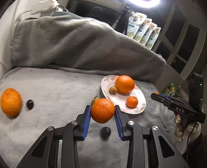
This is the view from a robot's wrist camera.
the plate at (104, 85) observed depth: 0.273 meters
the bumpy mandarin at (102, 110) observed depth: 0.100 meters
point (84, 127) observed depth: 0.073 meters
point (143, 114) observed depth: 0.258 meters
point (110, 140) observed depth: 0.160 meters
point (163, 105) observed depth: 0.354 meters
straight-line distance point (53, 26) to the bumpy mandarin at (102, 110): 0.274 meters
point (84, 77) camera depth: 0.303 meters
